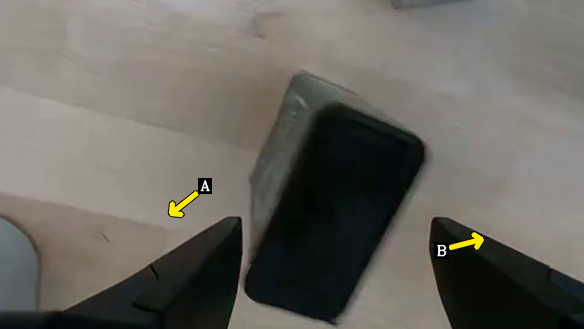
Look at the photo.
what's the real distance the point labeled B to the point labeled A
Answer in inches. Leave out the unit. 5.4
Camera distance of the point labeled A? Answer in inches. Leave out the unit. 7.2
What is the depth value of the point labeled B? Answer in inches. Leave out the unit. 3.5
